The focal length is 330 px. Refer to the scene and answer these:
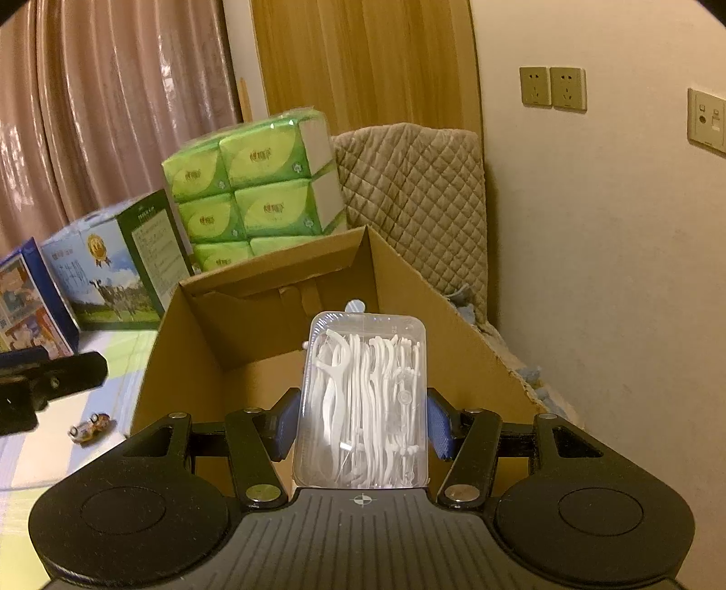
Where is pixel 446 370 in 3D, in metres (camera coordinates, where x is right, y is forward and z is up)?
(0.063, 0.245, -0.041)

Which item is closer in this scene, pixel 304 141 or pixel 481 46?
pixel 304 141

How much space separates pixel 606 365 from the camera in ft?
1.941

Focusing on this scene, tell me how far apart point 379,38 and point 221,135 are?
1.302 feet

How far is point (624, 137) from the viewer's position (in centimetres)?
38.7

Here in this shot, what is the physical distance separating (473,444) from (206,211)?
0.525 m

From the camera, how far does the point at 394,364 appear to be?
13.3cm

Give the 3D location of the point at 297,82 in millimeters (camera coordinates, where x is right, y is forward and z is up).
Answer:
(-122, 525, 437)

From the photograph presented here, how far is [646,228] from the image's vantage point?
0.416 meters

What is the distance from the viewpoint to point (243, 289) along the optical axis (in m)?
0.337

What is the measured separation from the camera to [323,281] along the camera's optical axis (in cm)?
36.1

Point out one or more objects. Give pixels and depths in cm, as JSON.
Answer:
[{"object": "quilted cushion", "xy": [418, 194], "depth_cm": 67.3}, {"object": "box", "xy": [190, 363], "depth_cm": 28.9}, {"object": "small toy car", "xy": [89, 427], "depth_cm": 29.4}]

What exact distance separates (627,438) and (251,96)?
49.95 inches

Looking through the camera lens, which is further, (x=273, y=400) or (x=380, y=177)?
(x=380, y=177)

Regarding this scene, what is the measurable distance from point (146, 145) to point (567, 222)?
1471mm

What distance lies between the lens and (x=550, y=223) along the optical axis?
643 millimetres

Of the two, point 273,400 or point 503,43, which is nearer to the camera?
point 273,400

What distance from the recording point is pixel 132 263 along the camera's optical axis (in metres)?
0.407
